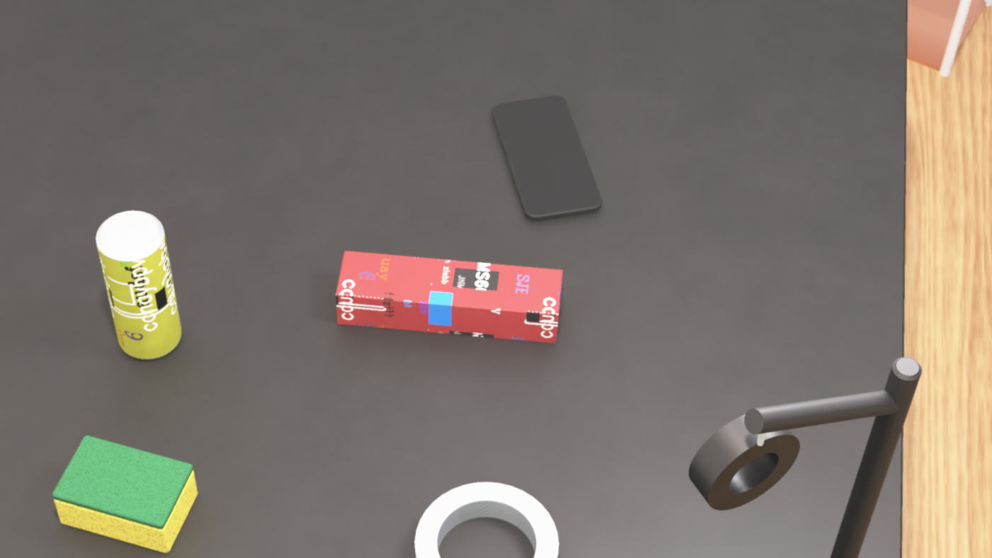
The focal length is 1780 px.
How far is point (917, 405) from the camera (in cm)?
226.8
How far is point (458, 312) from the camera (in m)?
1.488
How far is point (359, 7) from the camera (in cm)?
177.8
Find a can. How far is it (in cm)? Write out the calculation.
Position in the image: (139, 284)
Opposite edges: (108, 292), (171, 278)
Size in the image = √((171 - 108)² + (292 - 278)²) = 65 px
True size ≈ 5.1 cm
Depth = focal length × true size / size in the image = 1780 × 5.1 / 65 = 139.7 cm
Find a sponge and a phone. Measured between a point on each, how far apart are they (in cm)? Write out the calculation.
Sponge: pixel (125, 493), depth ≈ 135.2 cm
Phone: pixel (546, 158), depth ≈ 163.8 cm
Difference across the image ≈ 42.8 cm
Depth difference = 163.8 - 135.2 = 28.6 cm
Straight-line distance = √(difference across the image² + depth difference²) = √(42.8² + 28.6²) = 51.5 cm
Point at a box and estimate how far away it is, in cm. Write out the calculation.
Position in the image: (448, 297)
Opposite edges: (337, 287), (559, 306)
Size in the image = √((559 - 337)² + (306 - 287)²) = 223 px
True size ≈ 18.7 cm
Depth = focal length × true size / size in the image = 1780 × 18.7 / 223 = 149.3 cm
